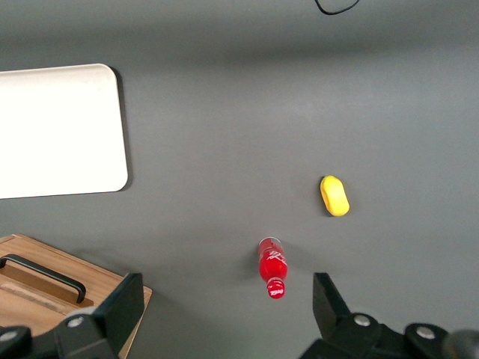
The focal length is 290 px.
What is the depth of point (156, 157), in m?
0.61
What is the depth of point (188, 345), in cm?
66.8
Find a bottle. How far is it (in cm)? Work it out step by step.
Pixel: (273, 267)
Endpoints: (259, 268), (286, 267)
Span in the image = sqrt((286 - 259)**2 + (268 - 267)**2) = 27 px
Physical span ~ 4.9 cm
Distance from the camera = focal length * physical span / span in the image = 290 * 4.9 / 27 = 52.6 cm
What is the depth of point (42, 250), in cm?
60.9
